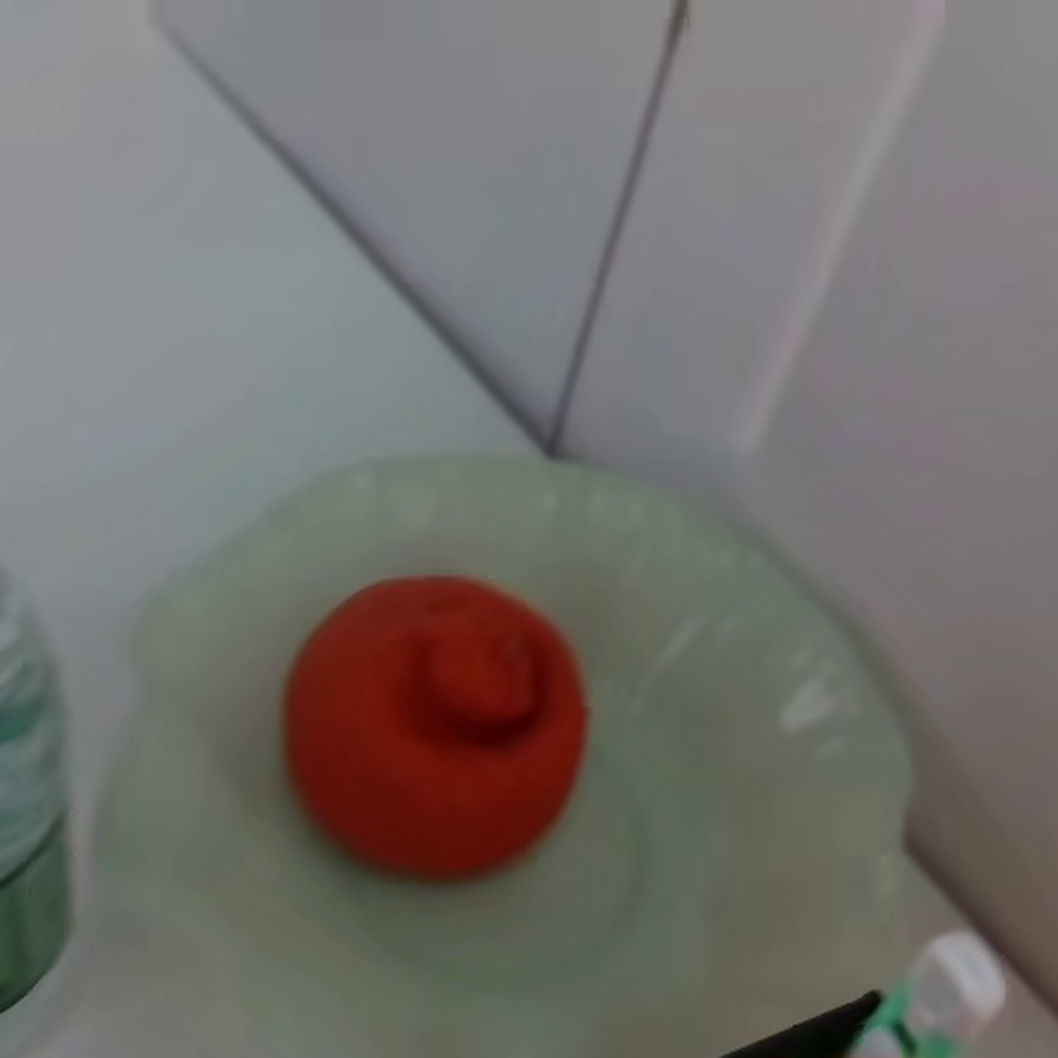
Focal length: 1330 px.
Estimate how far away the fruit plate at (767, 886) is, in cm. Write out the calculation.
Actual span ≈ 21.8 cm
Opposite edges: (127, 757), (906, 757)
Span in pixels = 906 − 127 = 779 px
Depth = focal length × actual span / span in pixels = 1330 × 21.8 / 779 = 37.2 cm
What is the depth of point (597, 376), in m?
0.499
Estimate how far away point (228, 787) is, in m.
0.378
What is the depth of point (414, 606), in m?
0.367
